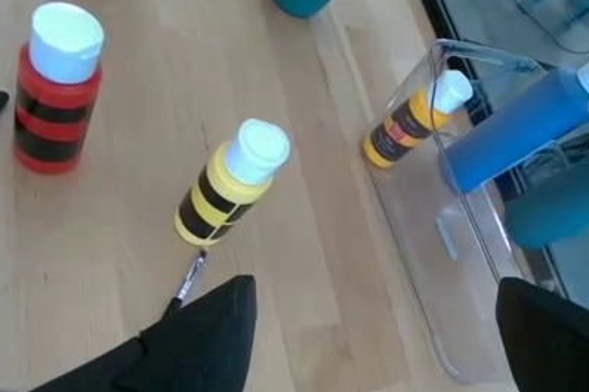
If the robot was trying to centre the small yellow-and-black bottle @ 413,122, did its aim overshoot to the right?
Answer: no
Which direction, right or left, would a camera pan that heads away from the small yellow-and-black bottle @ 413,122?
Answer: left
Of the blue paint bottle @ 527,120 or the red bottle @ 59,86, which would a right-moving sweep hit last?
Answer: the blue paint bottle
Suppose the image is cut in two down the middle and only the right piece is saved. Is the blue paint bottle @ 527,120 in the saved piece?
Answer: yes
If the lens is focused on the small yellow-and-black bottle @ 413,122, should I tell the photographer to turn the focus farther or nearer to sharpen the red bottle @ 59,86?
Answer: nearer
